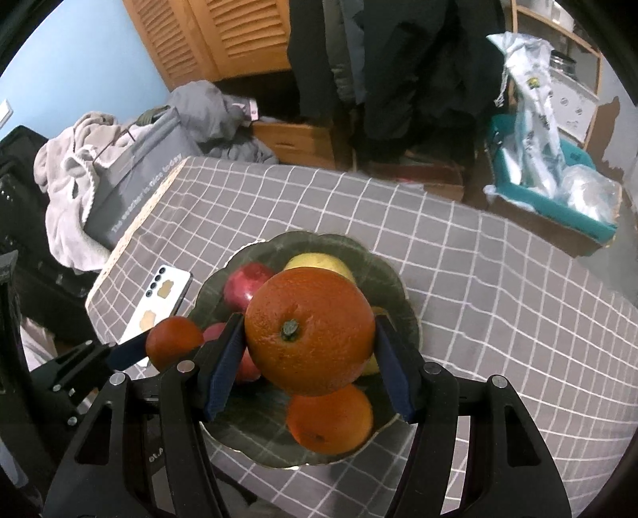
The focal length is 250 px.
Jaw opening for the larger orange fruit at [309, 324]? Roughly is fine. 6 cm
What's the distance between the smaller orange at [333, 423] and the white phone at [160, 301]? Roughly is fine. 30 cm
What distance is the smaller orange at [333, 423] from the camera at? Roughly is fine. 14 cm
